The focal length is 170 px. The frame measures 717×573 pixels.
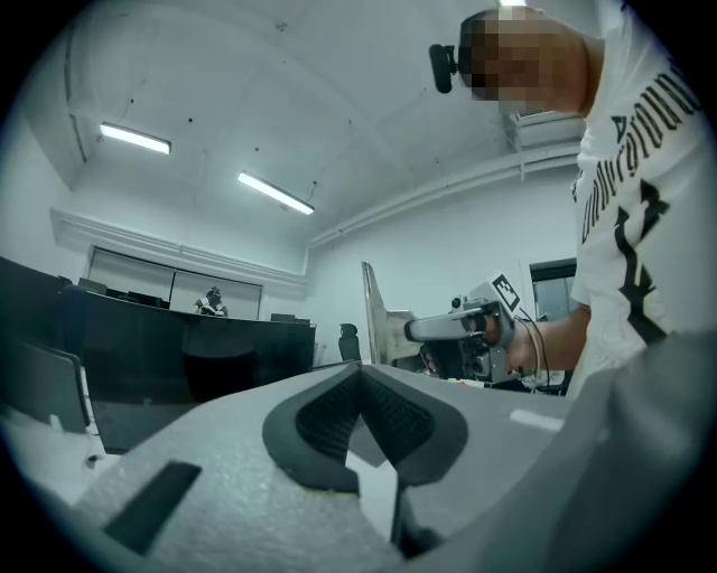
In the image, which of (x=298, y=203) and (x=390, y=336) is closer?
(x=390, y=336)

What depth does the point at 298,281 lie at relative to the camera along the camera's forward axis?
3.922 meters

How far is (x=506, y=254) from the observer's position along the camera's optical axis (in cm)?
159.6

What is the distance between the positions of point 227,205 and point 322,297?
2.768m

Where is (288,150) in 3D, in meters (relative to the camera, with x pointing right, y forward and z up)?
(-1.002, 1.932, 1.888)

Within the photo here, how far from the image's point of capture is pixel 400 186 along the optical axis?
259.5 cm

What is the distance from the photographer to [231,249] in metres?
2.826

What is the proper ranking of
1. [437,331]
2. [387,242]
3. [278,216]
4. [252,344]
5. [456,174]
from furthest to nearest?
1. [278,216]
2. [387,242]
3. [456,174]
4. [252,344]
5. [437,331]

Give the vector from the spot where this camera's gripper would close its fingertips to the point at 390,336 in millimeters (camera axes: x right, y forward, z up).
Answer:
(32, 97, -14)

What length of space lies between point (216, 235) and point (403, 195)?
11.069 ft

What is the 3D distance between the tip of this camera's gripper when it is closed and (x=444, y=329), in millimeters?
130

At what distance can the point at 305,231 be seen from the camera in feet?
12.936

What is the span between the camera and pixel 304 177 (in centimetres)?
245.3

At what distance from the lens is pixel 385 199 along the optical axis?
9.701 ft

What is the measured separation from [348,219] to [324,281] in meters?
1.486

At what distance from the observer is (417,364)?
4.457 ft

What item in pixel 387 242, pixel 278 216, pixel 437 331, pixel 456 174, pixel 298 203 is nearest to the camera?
pixel 437 331

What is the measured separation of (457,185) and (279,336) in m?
2.433

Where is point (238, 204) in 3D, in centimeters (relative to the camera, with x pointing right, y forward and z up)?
(-244.4, 280.7, 160.2)

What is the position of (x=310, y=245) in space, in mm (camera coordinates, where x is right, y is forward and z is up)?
(-1066, 3608, 835)

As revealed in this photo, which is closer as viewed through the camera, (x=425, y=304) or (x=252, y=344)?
(x=252, y=344)

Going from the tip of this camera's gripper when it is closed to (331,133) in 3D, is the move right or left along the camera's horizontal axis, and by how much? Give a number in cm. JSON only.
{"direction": "left", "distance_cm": 36.8}

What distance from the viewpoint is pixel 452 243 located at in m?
2.071

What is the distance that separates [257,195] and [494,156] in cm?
401.2

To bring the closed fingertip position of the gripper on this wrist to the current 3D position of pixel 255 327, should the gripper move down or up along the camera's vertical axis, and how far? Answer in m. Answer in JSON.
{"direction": "down", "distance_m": 0.064}

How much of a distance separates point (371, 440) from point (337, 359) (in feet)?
8.804

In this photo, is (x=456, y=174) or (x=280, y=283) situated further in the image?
(x=280, y=283)
